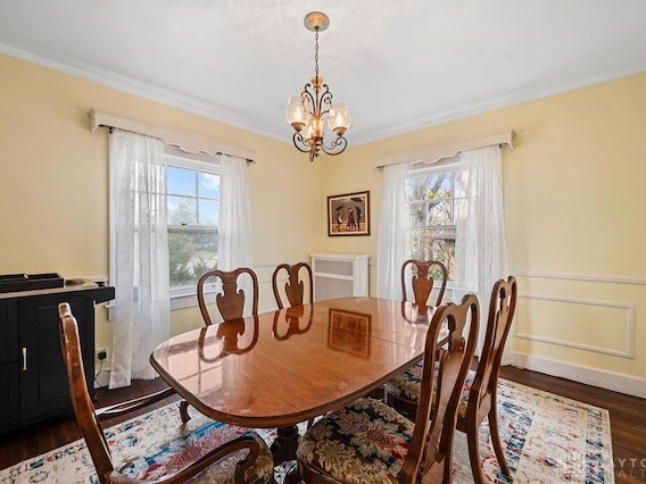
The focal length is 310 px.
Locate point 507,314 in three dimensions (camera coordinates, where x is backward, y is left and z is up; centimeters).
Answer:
(-150, -90, -35)

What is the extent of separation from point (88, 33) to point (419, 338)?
2808mm

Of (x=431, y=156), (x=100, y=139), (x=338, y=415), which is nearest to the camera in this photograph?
(x=338, y=415)

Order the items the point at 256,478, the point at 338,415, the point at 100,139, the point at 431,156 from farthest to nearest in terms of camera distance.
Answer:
the point at 431,156 → the point at 100,139 → the point at 338,415 → the point at 256,478

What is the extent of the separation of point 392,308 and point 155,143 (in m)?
2.50

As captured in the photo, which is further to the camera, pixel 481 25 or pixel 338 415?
pixel 481 25

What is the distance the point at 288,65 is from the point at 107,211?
6.27ft

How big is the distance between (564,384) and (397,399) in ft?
6.14

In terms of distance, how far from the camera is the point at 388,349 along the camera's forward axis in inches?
55.8

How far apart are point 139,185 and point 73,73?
95 cm

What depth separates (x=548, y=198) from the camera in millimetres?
2769

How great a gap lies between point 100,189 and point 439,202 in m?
3.26

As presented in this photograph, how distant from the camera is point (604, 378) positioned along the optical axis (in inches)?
98.8

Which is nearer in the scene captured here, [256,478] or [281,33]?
[256,478]

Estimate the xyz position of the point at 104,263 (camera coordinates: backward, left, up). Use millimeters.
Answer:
(-2590, 1823, -175)

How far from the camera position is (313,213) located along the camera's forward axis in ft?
14.5

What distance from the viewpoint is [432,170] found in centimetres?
345

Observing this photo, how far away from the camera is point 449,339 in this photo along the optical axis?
36.7 inches

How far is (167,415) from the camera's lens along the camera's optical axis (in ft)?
7.06

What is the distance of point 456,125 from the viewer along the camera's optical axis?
10.8ft

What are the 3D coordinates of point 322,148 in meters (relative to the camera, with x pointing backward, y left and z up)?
(-2.06, 0.00, 0.62)

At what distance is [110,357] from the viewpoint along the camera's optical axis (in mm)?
2601

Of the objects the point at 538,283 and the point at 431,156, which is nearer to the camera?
the point at 538,283
